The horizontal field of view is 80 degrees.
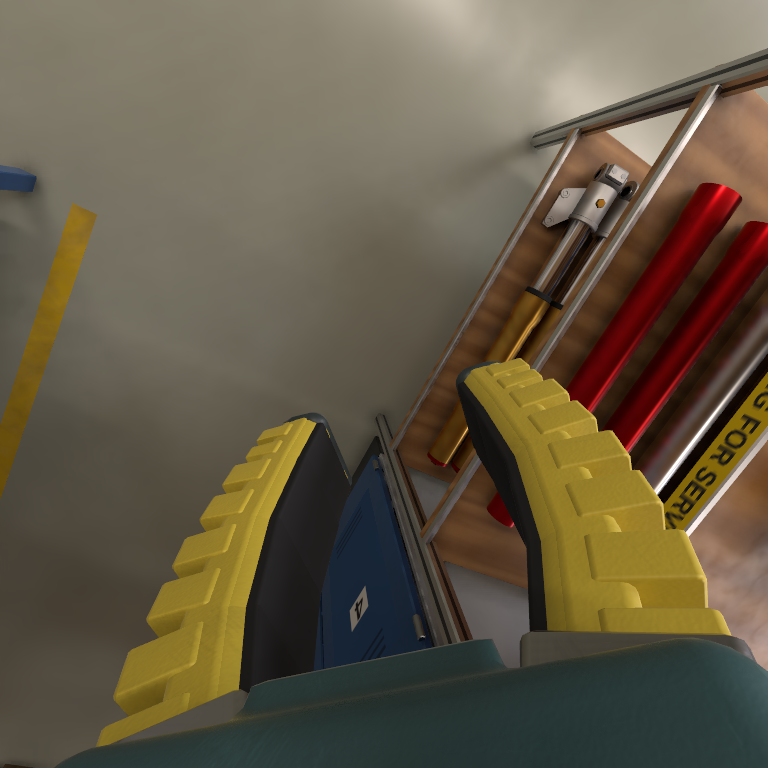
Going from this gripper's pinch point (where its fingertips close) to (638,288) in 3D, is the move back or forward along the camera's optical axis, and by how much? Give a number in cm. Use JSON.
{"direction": "forward", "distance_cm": 49.5}

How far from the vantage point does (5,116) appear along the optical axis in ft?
2.953

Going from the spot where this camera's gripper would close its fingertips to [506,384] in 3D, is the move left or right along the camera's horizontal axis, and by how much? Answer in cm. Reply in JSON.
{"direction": "right", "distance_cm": 2.6}

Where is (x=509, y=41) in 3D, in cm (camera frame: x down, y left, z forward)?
(-74.1, -27.1, 98.8)

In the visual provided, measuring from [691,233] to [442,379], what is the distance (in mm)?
535

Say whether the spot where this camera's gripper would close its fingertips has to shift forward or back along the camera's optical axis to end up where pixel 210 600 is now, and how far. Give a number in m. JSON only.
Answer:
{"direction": "back", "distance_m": 0.058}

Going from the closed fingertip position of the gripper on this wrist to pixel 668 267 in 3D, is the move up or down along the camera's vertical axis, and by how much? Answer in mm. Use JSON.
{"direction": "up", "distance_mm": 173}

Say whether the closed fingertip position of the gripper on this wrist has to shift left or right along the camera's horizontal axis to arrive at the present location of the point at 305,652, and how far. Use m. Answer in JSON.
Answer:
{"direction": "left", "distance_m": 0.021}

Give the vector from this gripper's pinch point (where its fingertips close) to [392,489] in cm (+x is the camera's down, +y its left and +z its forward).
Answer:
(21.9, -1.4, 88.0)

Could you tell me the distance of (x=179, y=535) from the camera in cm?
128.3

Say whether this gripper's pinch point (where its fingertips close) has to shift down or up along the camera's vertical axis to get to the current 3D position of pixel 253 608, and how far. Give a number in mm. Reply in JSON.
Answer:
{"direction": "down", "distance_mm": 23}

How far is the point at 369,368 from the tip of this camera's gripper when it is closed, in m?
1.060

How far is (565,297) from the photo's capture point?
949mm

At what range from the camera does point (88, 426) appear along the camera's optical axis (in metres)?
1.137

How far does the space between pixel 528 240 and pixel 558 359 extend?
0.365 m

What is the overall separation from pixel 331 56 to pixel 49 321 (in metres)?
0.851

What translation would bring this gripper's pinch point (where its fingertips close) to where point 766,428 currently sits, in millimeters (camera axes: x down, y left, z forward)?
(19, -296, 220)

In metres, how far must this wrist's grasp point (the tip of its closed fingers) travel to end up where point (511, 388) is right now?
0.040

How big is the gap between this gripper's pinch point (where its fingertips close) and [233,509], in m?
0.054

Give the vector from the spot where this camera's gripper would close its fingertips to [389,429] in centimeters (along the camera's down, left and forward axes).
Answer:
(9.9, -0.9, 102.3)
